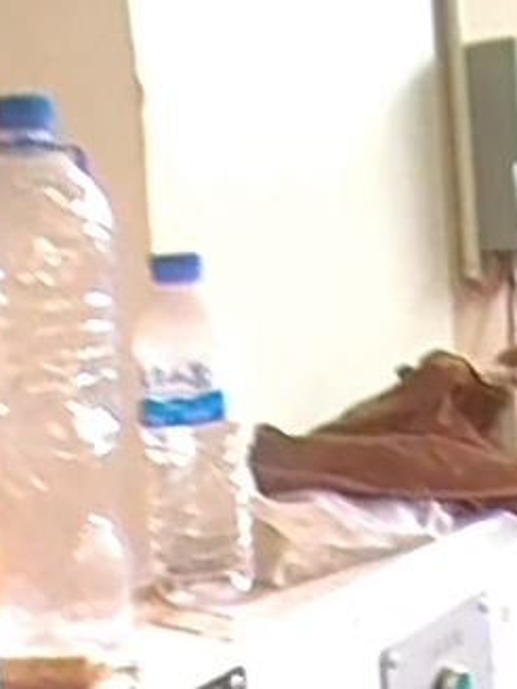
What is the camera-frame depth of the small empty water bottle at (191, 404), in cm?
76.4
